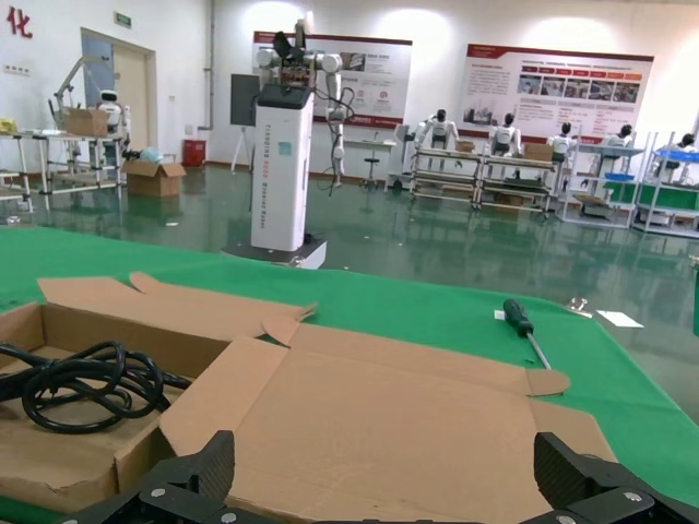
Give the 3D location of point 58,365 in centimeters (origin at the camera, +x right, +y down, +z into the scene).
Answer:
(-25.2, 8.6, 36.3)

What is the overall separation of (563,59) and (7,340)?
688.3 centimetres

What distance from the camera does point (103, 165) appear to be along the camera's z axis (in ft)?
16.147

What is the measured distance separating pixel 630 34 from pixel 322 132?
14.090ft

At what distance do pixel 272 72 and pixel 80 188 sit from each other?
3.406 metres

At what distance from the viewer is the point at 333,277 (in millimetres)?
799

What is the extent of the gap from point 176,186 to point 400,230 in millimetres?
2912

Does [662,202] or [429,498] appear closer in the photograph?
[429,498]

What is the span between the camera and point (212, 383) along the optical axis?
35.6cm

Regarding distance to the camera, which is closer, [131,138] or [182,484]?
[182,484]

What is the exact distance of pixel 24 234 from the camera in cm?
87.3

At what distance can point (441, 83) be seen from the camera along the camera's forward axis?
242.27 inches

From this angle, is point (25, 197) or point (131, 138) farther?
point (131, 138)

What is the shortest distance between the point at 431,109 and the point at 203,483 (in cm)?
667.7

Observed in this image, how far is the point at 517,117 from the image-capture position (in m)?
6.076

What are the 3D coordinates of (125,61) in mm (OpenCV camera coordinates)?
(-2994, -2682, 5589)

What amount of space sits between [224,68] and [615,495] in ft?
24.432

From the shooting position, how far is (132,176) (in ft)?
16.626

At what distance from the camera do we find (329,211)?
5001 millimetres

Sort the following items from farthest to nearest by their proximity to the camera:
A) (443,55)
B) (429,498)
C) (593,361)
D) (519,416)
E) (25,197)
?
(443,55) > (25,197) > (593,361) > (519,416) > (429,498)

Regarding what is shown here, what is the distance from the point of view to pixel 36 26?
15.056ft

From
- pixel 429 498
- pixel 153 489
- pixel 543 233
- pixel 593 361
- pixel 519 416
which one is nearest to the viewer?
pixel 153 489

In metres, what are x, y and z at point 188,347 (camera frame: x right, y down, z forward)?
(-0.175, 0.089, 0.456)
